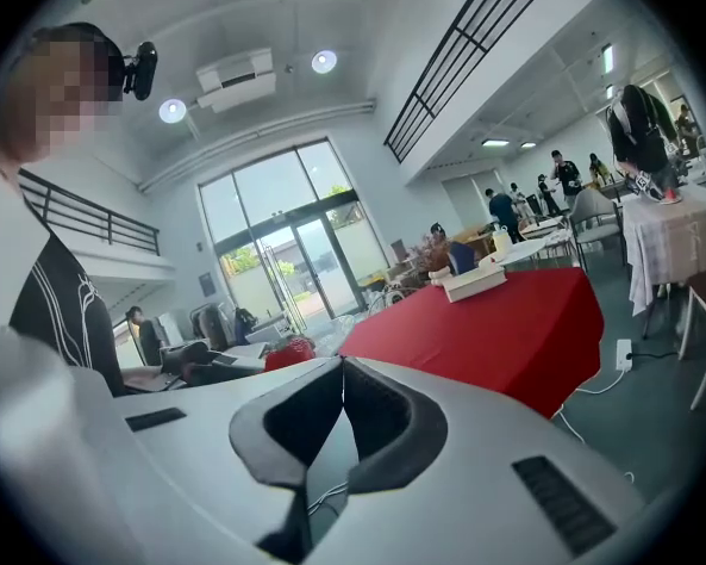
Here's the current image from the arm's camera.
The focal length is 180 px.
estimated 3D distance, the table at (501, 317) to the spot at (279, 240):
3.89m
depth of the table at (501, 317):
0.37m
camera depth of the spot at (220, 210):
3.27m
sensor-to-spot at (279, 240) distance:
3.59m
the spot at (410, 274) z-depth:
3.19m
the spot at (266, 246) depth:
3.53m
